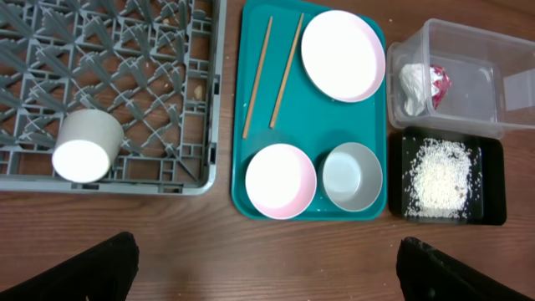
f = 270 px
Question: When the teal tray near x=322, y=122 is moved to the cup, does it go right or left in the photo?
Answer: left

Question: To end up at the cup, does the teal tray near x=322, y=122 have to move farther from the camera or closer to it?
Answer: closer

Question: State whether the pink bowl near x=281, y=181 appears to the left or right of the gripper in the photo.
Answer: right

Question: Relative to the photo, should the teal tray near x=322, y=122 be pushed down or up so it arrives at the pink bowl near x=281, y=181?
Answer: down

